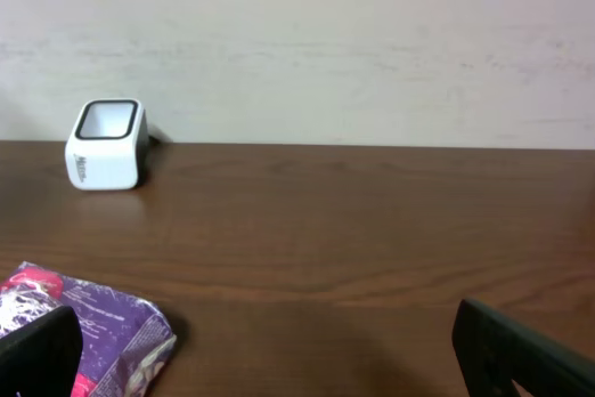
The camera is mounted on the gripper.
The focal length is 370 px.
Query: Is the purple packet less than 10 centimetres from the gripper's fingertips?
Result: no
